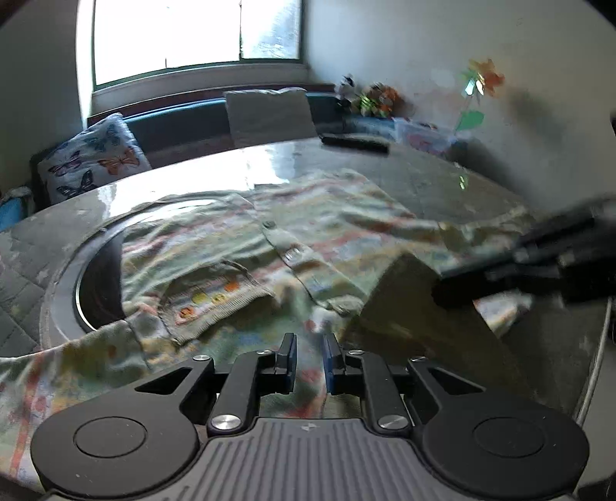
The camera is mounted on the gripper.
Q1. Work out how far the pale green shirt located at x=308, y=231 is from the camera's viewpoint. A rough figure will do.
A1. 289 millimeters or so.

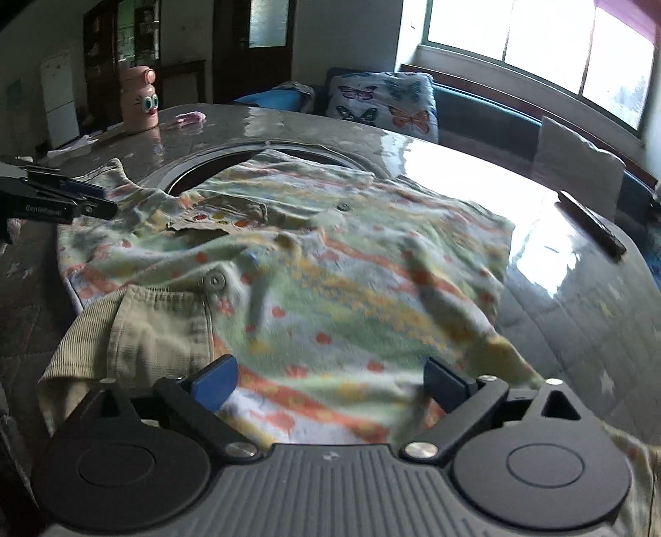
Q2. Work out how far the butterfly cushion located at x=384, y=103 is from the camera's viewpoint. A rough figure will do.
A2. 1421 millimeters or so.

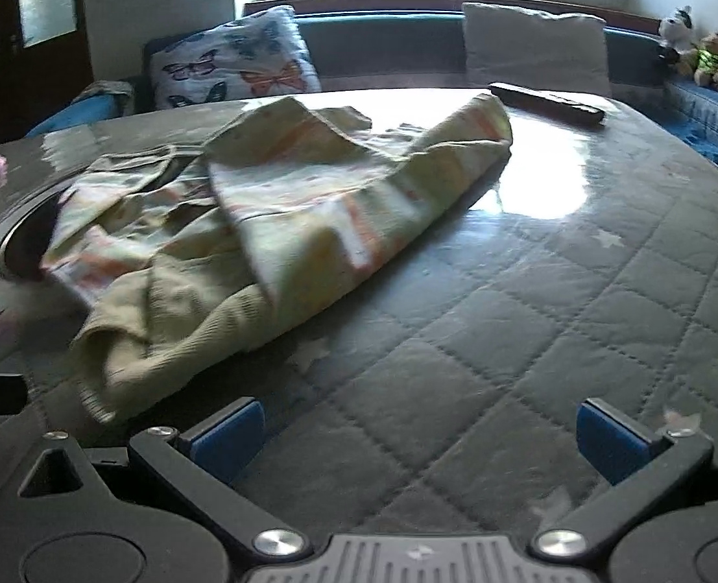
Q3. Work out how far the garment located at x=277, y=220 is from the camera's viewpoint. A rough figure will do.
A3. 258 millimeters or so.

